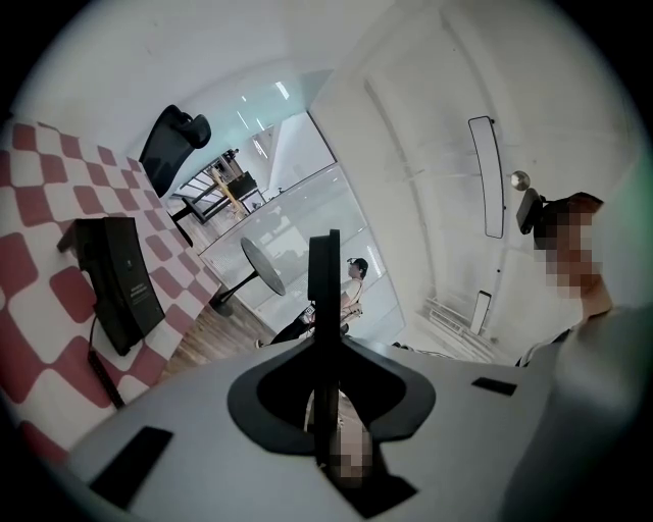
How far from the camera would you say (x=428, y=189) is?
2030 millimetres

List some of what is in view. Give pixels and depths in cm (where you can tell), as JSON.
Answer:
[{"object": "person", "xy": [352, 291]}, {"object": "handset", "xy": [324, 276], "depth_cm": 10.1}]

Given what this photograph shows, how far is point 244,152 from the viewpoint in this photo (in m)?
2.660

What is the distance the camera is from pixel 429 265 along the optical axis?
3095 millimetres

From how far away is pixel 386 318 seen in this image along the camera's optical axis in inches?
134.19

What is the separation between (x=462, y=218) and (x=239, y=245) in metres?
3.184

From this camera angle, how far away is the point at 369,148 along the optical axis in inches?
75.80

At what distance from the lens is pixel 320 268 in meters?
0.102

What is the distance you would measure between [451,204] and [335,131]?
76.99 inches

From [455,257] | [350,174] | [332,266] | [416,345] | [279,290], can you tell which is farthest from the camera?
[416,345]

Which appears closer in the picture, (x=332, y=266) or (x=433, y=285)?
(x=332, y=266)

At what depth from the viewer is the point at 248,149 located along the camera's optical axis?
8.696ft

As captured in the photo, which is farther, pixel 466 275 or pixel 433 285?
pixel 433 285

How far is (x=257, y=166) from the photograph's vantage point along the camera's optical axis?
2.845 m

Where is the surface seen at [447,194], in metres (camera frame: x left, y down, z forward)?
(-1.749, -1.029, 1.774)

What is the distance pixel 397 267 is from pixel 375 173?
1.754m

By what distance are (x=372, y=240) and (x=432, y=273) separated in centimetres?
178.7

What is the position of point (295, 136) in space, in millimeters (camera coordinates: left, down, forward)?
(529, -2246, 2191)
